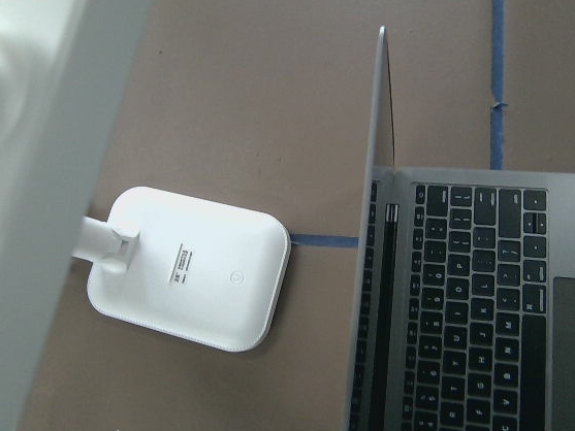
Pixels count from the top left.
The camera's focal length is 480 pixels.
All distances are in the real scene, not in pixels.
point-to-point distance pixel <237, 0>–pixel <164, 0>: 8.2 centimeters
estimated depth of pixel <297, 419>: 38.5 centimeters
pixel <164, 0> distance to camera: 51.4 centimeters
depth reading for pixel <237, 0>: 49.5 centimeters
larger camera distance pixel <472, 295> or pixel <426, 39>: pixel <426, 39>
sensor-to-pixel <312, 276> distance: 41.1 centimeters
estimated depth of pixel <100, 204>: 47.0 centimeters
Distance (pixel <100, 204>, pixel <426, 39>): 34.5 centimeters
